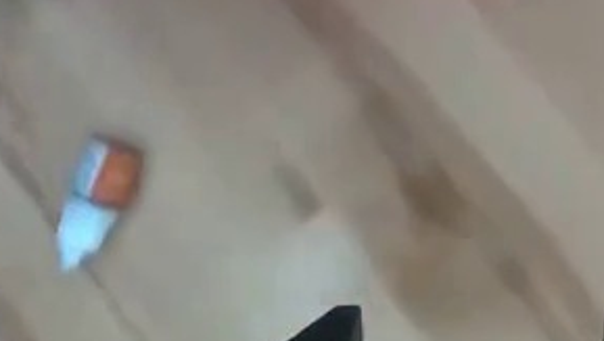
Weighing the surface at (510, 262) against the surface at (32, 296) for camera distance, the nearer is the surface at (510, 262).
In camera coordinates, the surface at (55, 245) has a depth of 28 centimetres.
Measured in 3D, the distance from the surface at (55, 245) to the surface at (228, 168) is 7 centimetres.
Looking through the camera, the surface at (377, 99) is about 25 centimetres away.
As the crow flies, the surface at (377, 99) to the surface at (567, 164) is 7 centimetres.
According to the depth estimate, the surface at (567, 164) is 23 centimetres from the camera.
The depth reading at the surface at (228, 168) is 26 centimetres.
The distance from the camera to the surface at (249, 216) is 26 centimetres.
